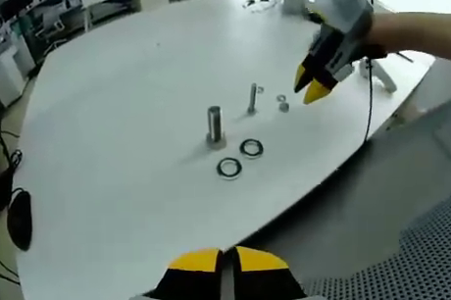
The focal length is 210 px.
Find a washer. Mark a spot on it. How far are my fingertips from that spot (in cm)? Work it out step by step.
Where the fingertips would meet: at (218, 234), depth ≈ 12.4 cm
Washer: at (228, 176), depth ≈ 29.1 cm
Ahead = object depth − fingertip depth = 29.1 − 12.4 = 16.7 cm
Right of the fingertips ≈ 1.1 cm
Down from the fingertips ≈ -1.9 cm
Total distance = √(ahead² + right² + down²) = √(16.7² + 1.1² + (-1.9)²) = 16.8 cm
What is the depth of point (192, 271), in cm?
7.9
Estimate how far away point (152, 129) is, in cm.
34.8
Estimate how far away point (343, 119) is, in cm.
35.8
